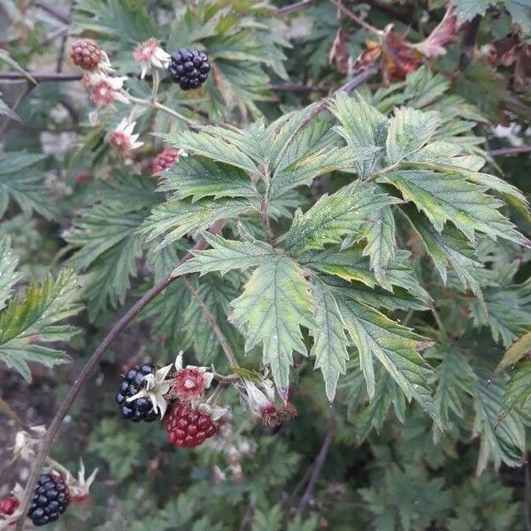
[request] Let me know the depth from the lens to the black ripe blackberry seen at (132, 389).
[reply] About 32.7 cm.
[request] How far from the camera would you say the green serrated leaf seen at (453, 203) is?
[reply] About 30.6 cm.
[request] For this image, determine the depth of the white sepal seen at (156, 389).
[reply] About 32.6 cm.
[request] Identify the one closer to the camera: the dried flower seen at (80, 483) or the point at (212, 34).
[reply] The dried flower seen at (80, 483).
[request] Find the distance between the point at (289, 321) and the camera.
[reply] About 28.3 cm.
